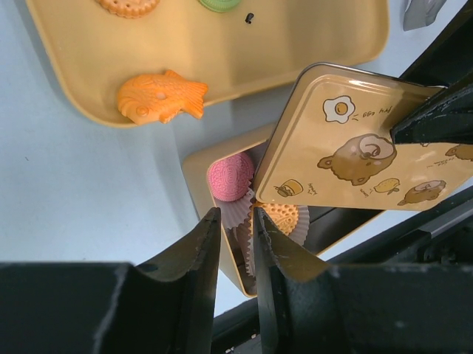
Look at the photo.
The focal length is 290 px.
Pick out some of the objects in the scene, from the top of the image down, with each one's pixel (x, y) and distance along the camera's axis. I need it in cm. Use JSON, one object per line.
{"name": "yellow tray", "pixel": [259, 45], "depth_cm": 24.1}
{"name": "orange fish toy", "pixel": [144, 99], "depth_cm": 18.3}
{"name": "pink round cookie", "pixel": [229, 178], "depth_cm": 22.5}
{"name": "paper baking cup", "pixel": [233, 214], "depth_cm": 22.5}
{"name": "beige rectangular tin box", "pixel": [328, 226], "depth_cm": 28.7}
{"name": "paper baking cup", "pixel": [298, 235], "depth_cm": 26.3}

